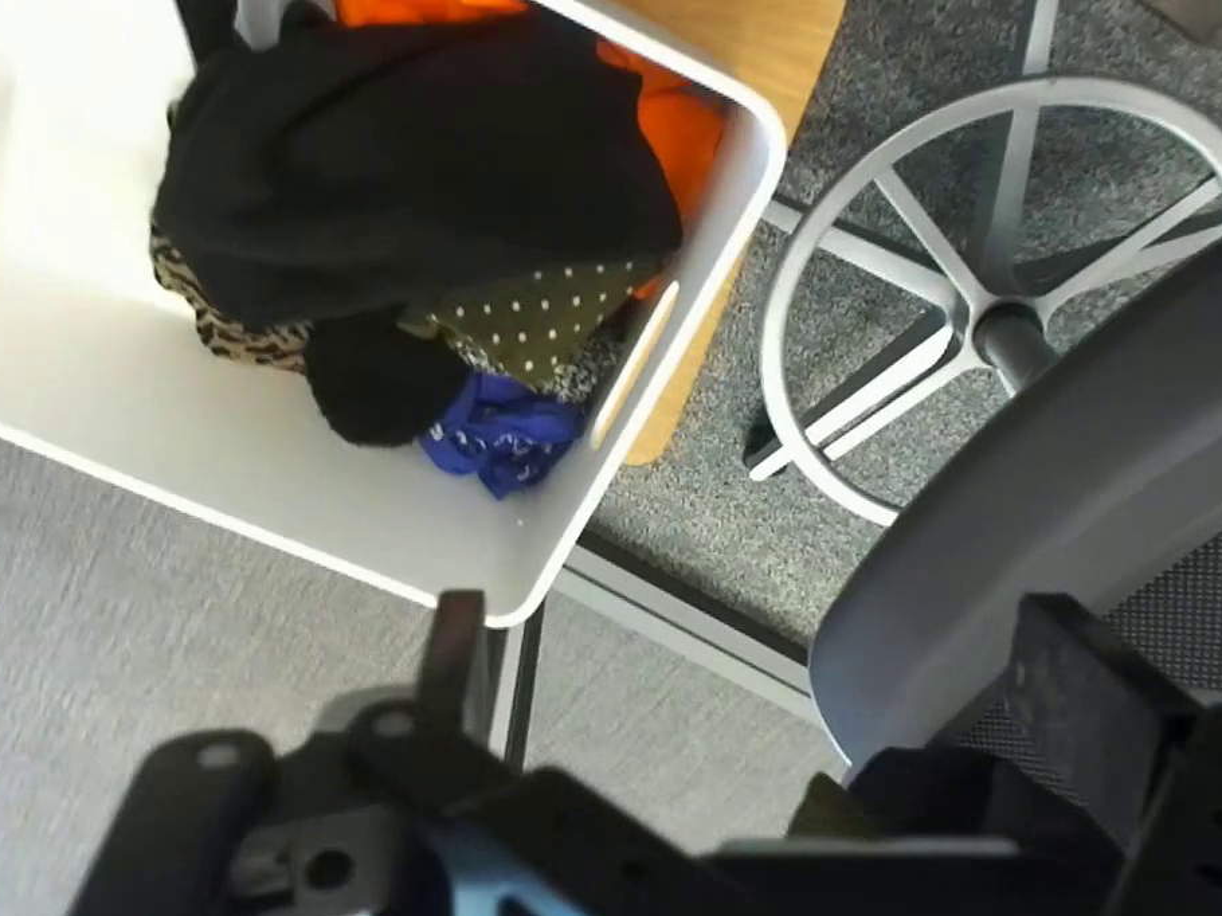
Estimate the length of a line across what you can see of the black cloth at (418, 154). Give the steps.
Real size ≈ 25.0 cm
Endpoints: (153, 211), (635, 108)
Size in pixels = sqrt((635 - 153)^2 + (211 - 108)^2) = 493 px
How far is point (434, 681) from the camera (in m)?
0.127
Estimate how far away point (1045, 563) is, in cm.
45.1
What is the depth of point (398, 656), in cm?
184.1
